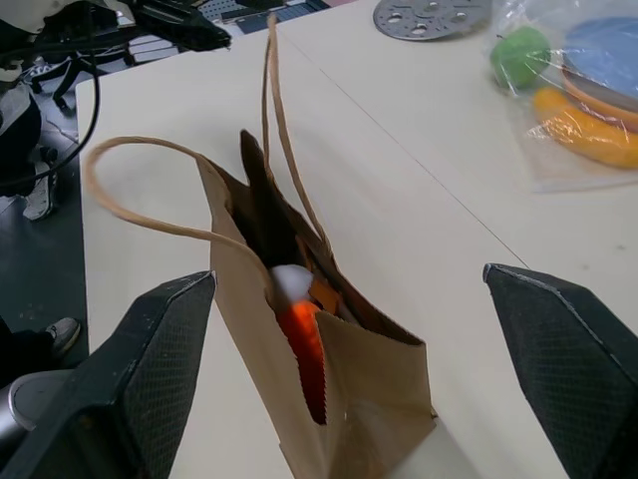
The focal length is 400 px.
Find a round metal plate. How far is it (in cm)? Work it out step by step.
Location: (417, 20)
Opposite edges: (374, 20), (483, 20)
Size in pixels = 483 - 374 = 109 px
Physical size ~ 18.6 cm
Distance = focal length * physical size / size in pixels = 400 * 18.6 / 109 = 68.3 cm
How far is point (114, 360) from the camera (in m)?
0.061
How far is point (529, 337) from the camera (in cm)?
8.3
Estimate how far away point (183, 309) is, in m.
0.080
